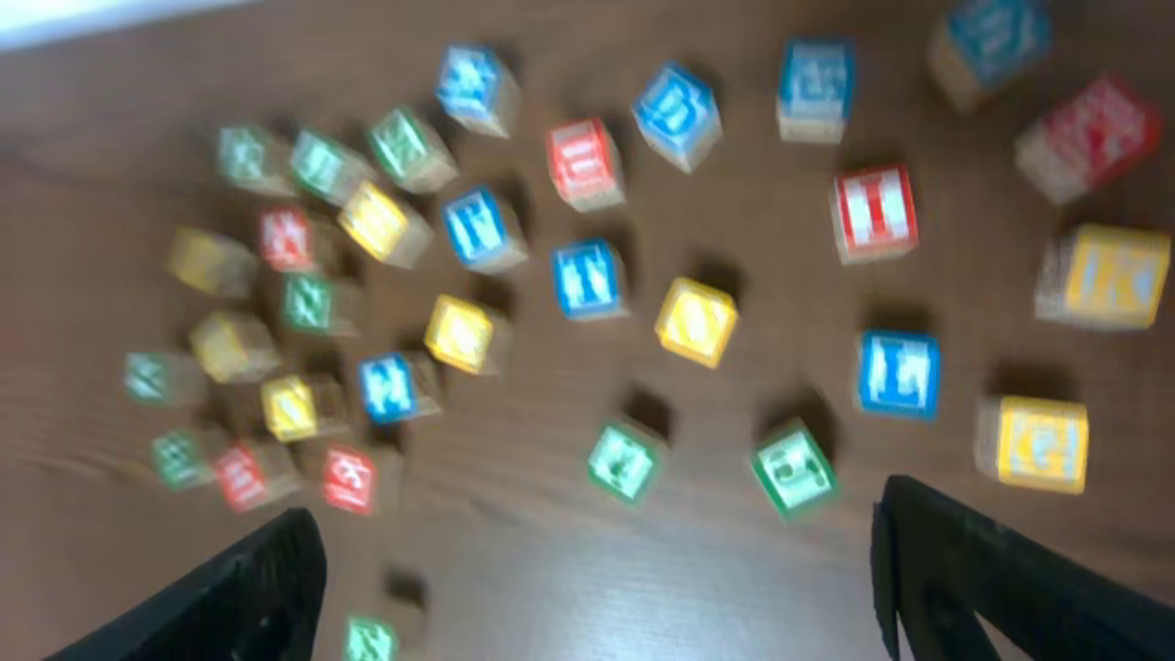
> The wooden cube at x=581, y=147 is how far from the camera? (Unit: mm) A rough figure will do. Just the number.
308
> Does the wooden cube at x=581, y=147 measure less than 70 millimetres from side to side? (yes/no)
Yes
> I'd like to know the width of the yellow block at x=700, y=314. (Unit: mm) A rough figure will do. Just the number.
34
